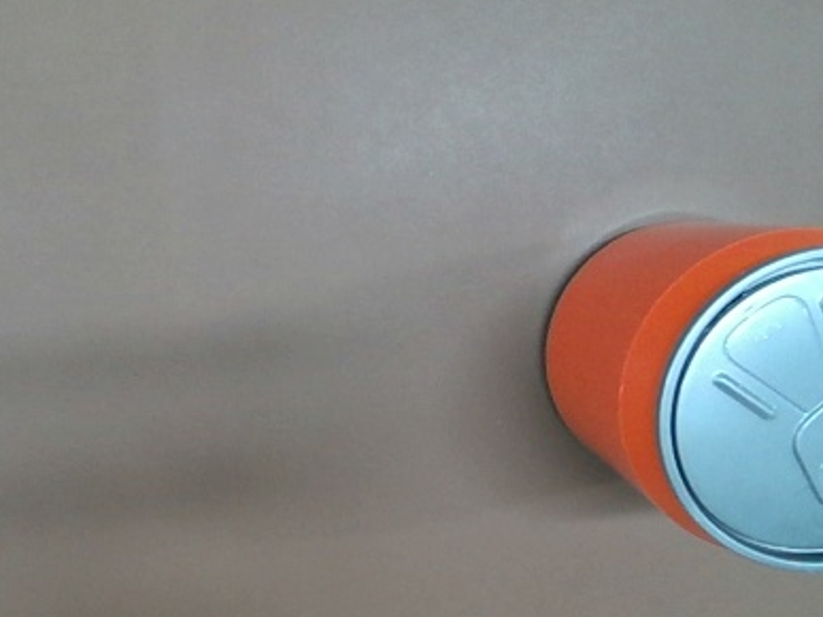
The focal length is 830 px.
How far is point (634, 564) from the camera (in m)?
0.64
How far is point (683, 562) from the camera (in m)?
0.64
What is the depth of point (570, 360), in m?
0.54
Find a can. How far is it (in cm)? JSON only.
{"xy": [770, 377], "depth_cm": 40.5}
